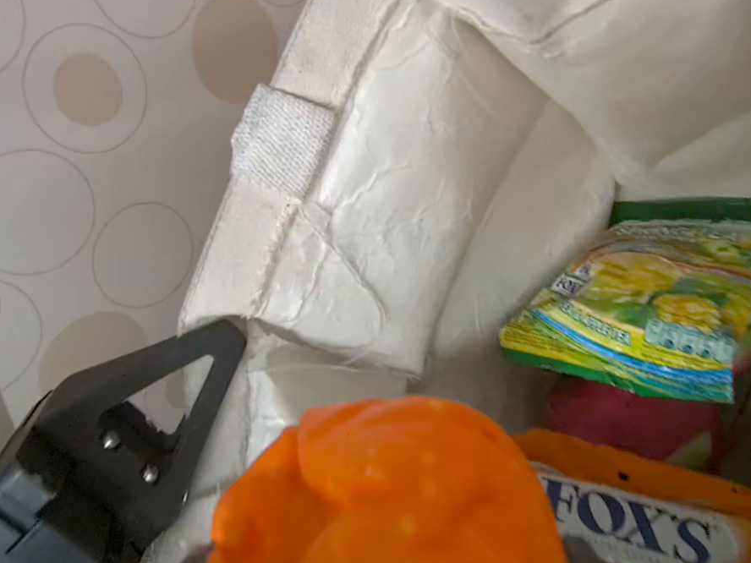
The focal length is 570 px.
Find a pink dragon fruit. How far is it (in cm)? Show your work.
Location: (625, 418)
Endpoints: (553, 430), (740, 416)
Span in the image = sqrt((740 - 553)**2 + (430 - 416)**2) = 188 px
Actual span ~ 9.5 cm
Depth = focal length * actual span / span in the image = 570 * 9.5 / 188 = 28.8 cm
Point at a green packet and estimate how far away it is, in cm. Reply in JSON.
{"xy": [669, 308], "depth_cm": 28.4}
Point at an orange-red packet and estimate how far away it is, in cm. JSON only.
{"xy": [660, 554], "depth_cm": 25.3}
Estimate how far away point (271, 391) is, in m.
0.25
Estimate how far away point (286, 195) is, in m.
0.24
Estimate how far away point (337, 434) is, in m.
0.09
